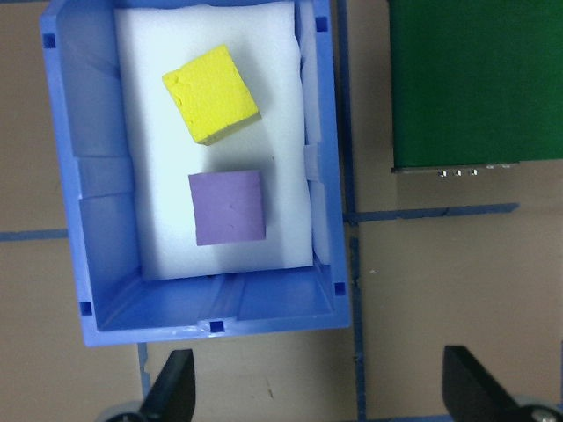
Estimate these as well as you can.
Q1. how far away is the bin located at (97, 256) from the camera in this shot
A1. 32 centimetres

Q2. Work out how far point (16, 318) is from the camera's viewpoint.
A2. 44 centimetres

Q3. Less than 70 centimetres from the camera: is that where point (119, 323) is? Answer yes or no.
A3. yes

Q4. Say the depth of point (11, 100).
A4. 42 centimetres

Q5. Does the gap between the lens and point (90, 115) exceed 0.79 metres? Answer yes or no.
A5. no

